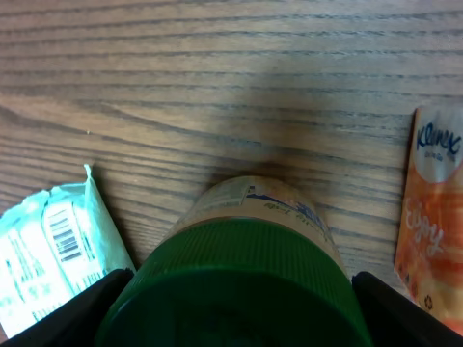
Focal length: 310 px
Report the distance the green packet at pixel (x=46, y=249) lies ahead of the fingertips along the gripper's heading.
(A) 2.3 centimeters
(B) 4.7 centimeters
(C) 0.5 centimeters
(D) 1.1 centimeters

B

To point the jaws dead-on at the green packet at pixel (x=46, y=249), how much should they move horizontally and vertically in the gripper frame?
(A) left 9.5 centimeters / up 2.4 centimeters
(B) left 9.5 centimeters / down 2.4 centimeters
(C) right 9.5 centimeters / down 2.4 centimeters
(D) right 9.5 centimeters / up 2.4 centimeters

B

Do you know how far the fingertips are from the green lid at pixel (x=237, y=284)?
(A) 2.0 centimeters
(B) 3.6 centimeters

B

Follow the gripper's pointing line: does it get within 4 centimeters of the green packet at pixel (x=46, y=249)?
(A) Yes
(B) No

B

